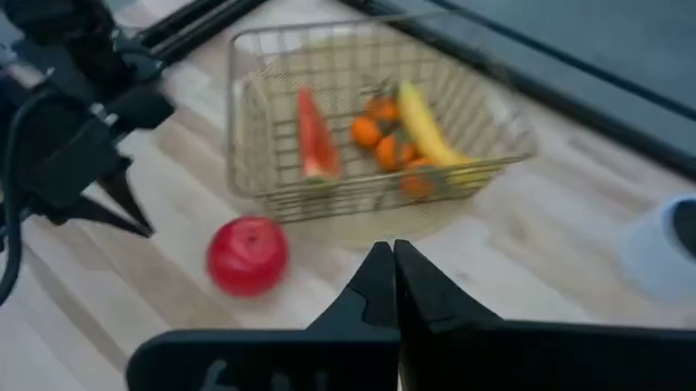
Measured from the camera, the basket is 0.480m away.
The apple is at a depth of 0.326m.
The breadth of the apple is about 0.075m.
